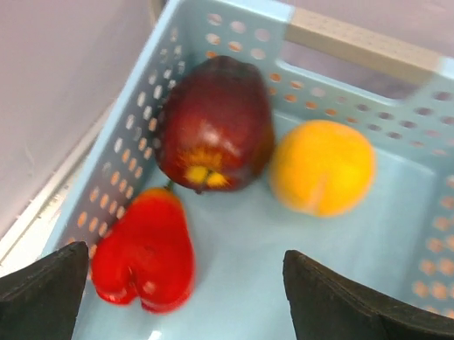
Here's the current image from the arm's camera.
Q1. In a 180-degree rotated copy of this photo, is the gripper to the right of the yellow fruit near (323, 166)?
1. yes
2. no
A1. 1.

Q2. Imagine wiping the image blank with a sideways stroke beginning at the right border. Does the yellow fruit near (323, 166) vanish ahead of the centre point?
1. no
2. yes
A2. 2.

